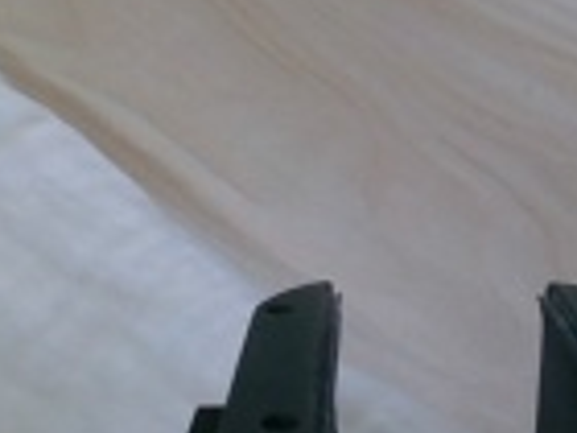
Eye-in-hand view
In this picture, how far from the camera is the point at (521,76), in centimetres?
about 17.0 centimetres
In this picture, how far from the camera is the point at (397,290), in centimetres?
about 14.9 centimetres
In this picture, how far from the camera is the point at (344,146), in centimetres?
about 17.1 centimetres
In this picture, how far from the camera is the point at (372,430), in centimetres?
about 13.3 centimetres
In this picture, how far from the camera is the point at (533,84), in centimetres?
about 16.8 centimetres
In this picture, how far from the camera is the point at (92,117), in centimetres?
about 19.5 centimetres
